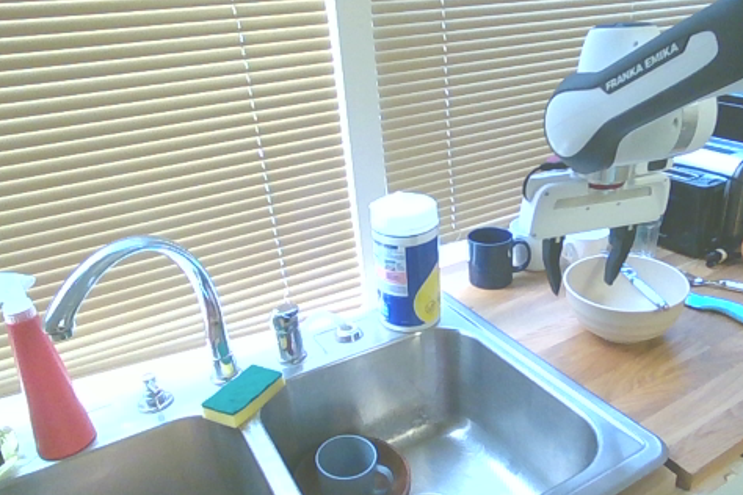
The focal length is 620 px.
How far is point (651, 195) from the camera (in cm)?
78.5
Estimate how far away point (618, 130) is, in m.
0.55
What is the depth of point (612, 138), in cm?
55.5
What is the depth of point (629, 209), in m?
0.79
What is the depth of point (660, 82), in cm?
49.6
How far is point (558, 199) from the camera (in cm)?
74.8
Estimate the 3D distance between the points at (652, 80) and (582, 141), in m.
0.09
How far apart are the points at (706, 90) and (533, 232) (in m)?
0.32
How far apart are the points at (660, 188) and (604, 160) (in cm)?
23.6
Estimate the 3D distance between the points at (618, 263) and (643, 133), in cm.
28.6
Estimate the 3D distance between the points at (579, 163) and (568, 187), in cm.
14.8
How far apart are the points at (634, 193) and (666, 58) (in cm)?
31.2
